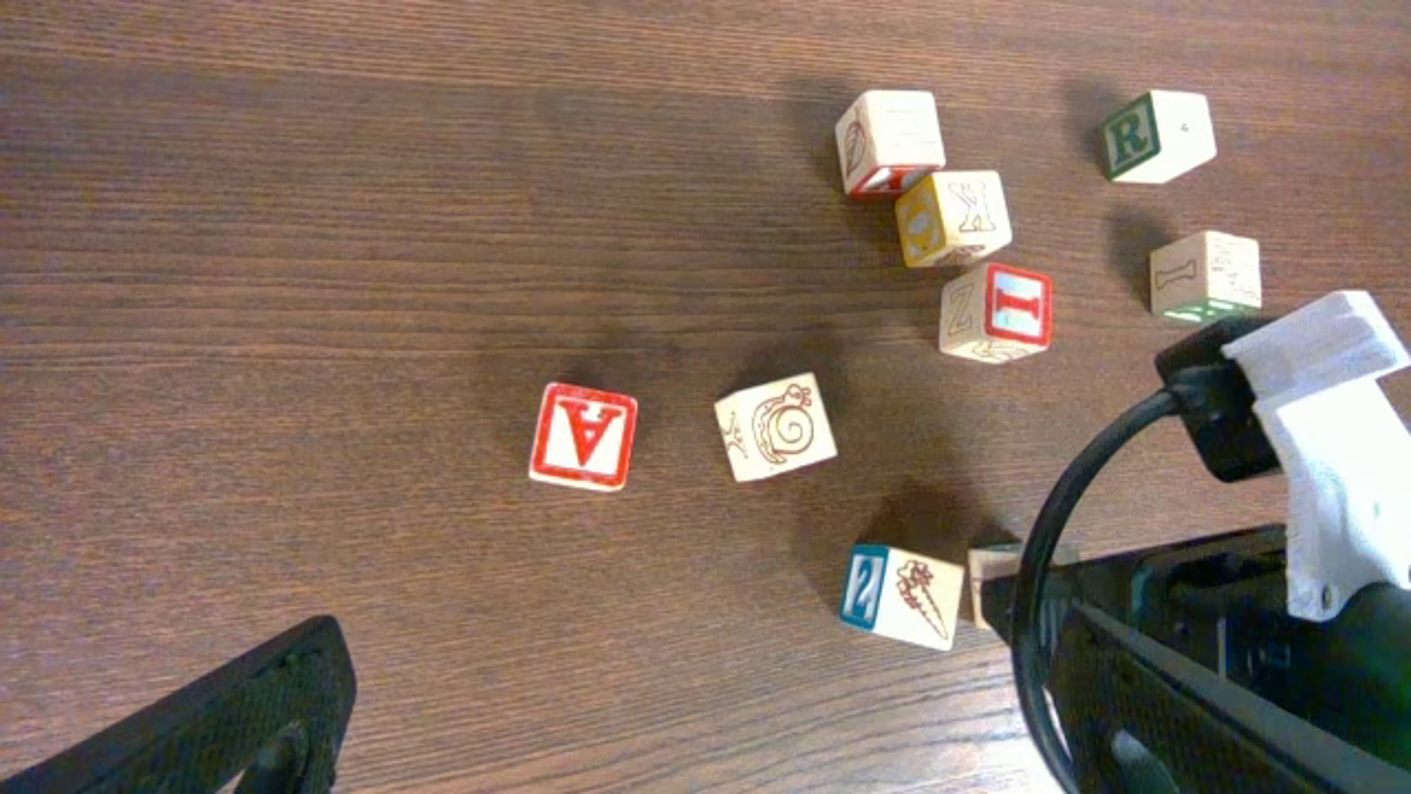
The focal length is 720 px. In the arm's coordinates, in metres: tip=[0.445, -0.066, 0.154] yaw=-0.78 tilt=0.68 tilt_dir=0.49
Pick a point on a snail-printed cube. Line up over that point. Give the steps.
Snail-printed cube: pixel (772, 417)
Where the gripper would land: (593, 579)
Error right in the image: about 0.056 m
Error up in the image: about 0.056 m
Image right, in the arm's axes = (cos(yaw), sin(yaw)) = (cos(-0.78), sin(-0.78)) = (0.711, -0.703)
Image up, in the arm's axes = (-sin(yaw), cos(yaw)) = (0.703, 0.711)
Move = error right * image right + error up * image up = 0.056 * (0.711, -0.703) + 0.056 * (0.703, 0.711) = (0.079, 0.000) m
Target = tip + move = (0.445, -0.066) + (0.079, 0.000) = (0.524, -0.066) m
Length of the move = sqrt(0.079^2 + 0.000^2) = 0.079 m
Lined up to begin with (within 0.02 m)? 0.079 >= 0.02, so no
